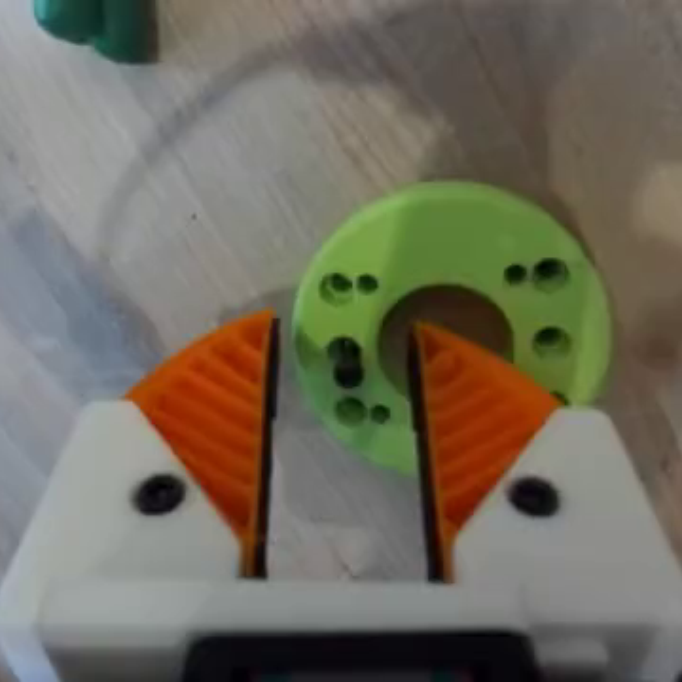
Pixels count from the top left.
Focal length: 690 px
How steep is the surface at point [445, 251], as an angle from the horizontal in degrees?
13
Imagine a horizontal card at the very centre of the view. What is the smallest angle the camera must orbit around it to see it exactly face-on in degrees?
24
